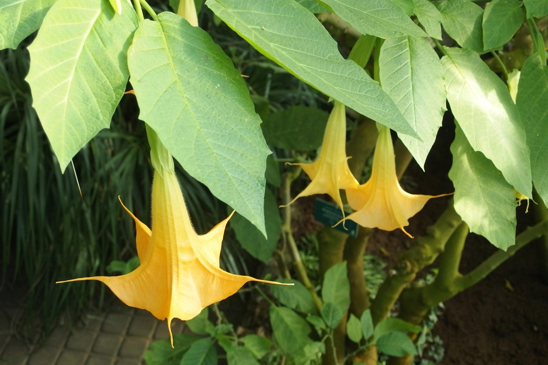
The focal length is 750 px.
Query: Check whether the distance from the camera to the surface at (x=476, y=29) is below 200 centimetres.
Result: yes
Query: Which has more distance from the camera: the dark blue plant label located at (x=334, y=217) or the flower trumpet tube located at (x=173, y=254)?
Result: the dark blue plant label
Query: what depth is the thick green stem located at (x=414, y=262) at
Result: 142.4 centimetres
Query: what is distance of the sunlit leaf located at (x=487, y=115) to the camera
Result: 78.8 centimetres
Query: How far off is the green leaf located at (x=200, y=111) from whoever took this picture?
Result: 64.3 centimetres
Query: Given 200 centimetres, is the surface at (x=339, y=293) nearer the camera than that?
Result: yes
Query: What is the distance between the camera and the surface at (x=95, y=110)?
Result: 64.1 centimetres
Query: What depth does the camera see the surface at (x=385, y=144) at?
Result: 89.1 centimetres
